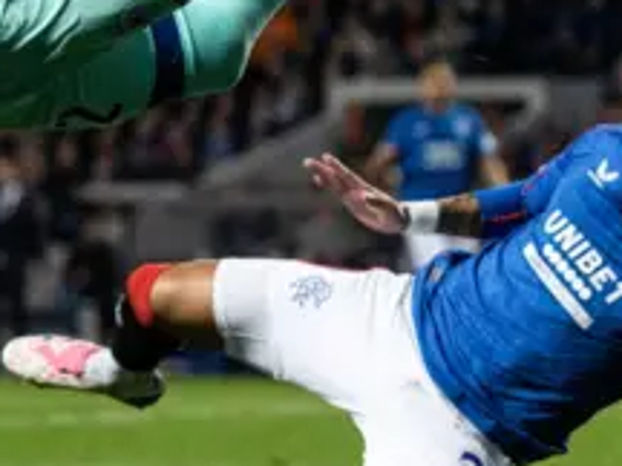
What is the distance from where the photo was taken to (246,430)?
783 inches

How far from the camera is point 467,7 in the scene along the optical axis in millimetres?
33392

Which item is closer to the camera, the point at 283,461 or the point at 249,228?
the point at 283,461

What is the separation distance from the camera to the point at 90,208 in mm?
29921

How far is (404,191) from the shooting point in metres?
22.2

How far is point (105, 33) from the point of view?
8.50 metres

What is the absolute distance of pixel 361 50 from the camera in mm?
32962

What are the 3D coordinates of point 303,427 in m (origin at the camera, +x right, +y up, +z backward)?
(-0.04, -1.18, -20.04)

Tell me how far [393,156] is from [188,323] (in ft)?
42.0

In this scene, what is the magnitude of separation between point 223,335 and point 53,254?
2065cm

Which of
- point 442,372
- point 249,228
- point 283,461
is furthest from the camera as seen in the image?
point 249,228

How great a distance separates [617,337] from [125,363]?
1.48m

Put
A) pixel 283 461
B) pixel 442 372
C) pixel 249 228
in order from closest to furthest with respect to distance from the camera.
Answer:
pixel 442 372 → pixel 283 461 → pixel 249 228

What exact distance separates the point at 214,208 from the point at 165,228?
0.49 metres

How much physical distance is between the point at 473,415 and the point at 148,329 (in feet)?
3.54

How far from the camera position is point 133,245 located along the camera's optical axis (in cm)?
2936

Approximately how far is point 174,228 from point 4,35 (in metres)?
20.9

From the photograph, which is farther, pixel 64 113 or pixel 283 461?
pixel 283 461

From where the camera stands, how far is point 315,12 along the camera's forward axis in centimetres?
3452

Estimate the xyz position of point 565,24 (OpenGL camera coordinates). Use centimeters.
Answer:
(249, 204, -3223)

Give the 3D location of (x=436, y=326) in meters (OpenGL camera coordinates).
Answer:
(0.33, -0.25, -8.76)

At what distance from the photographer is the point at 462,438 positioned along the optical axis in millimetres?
8563

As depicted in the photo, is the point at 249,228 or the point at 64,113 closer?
the point at 64,113
